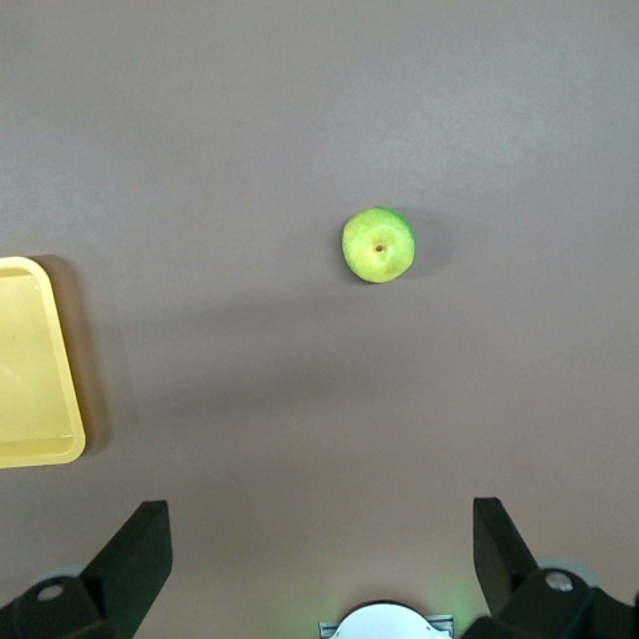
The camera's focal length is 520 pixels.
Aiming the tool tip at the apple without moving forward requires 0.036 m to the right and 0.101 m up.
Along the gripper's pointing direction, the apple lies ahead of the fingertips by 0.383 m.
